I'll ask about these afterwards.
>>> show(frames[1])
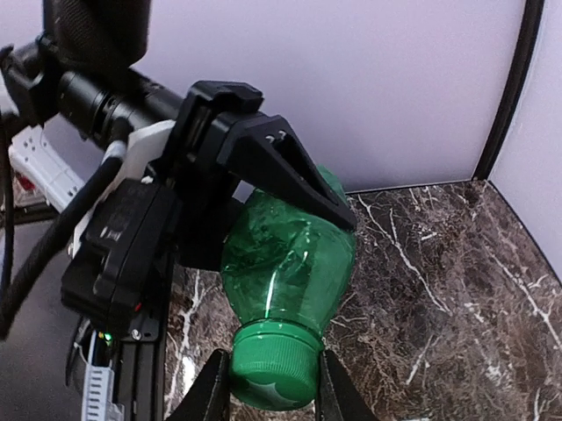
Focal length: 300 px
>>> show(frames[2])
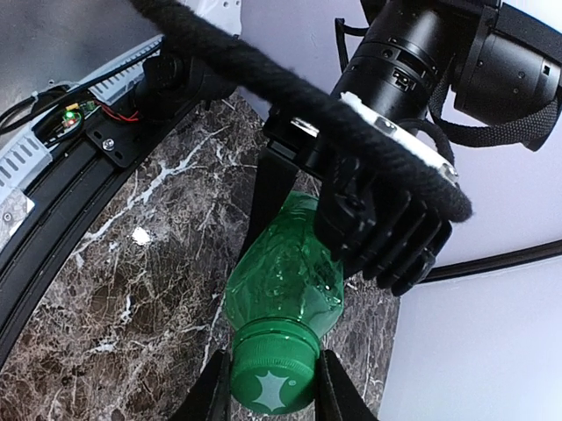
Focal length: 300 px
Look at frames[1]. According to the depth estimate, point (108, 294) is 6.8cm from the camera.
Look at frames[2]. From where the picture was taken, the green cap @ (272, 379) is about 8.2cm away.
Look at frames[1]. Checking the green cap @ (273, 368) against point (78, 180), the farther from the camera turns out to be point (78, 180).
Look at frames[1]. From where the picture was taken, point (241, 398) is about 8.7cm away.
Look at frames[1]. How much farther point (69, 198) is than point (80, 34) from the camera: 20.9cm.
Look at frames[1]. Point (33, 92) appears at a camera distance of 13.8cm.
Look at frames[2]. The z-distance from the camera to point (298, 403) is 8.3cm.
